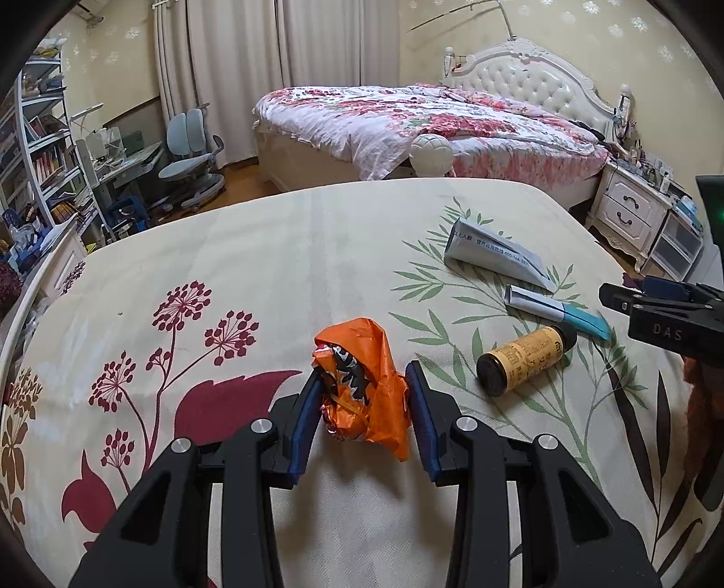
Pixel 485,388 has a depth from the camera of 5.3 inches.
Pixel 463,106 sits deeper in the scene than pixel 232,254, by 31.3 inches.
Pixel 185,334 is at a depth of 6.6 inches.
Of pixel 346,215 and pixel 358,443, the camera is closer to pixel 358,443.
As far as I can tell, pixel 420,503 is 3.8 inches from the camera.
The real-world distance between pixel 185,334 and pixel 463,106 is approximately 56.4 inches.
Measured in 3D, the distance from pixel 346,215 to pixel 358,443 is 8.2 inches.
